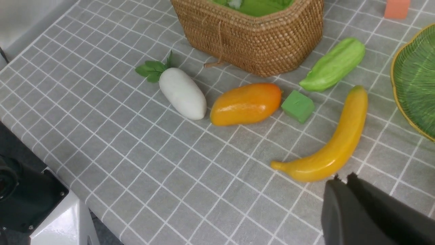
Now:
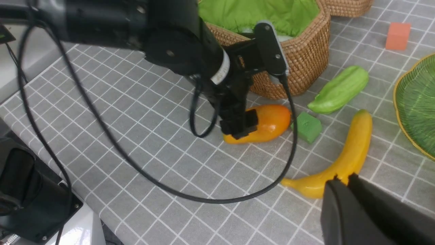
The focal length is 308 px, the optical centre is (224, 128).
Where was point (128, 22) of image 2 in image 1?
moved
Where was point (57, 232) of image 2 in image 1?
[43, 221]
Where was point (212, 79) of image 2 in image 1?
moved
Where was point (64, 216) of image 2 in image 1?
[49, 204]
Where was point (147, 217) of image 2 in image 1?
[134, 203]
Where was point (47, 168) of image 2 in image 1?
[31, 154]
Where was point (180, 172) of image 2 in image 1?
[167, 156]
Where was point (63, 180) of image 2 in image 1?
[48, 167]
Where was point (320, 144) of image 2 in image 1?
[313, 124]
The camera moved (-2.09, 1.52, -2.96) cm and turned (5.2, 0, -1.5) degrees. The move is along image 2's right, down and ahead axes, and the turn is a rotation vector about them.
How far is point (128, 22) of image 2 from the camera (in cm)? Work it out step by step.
Same point in image 1: it moved, so can't triangulate
Depth: about 27.0 cm
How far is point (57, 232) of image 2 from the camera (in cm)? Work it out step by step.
Same point in image 1: (43, 221)
Lens distortion: small
Without the rotation = (43, 221) rotated by (-5.2, 0, 1.5) degrees = (34, 247)
Disparity in x = 34 - 57 = -23 px
Pixels from centre = 34 - 224 = -190 px
Depth = (focal length * move right - pixels from centre * move ahead) / disparity = (308 * (-2.09) - (-190) * (-2.96)) / (-23) = (-643.72 - 562.4) / (-23) = -1206.12 / (-23) = 52.4 cm
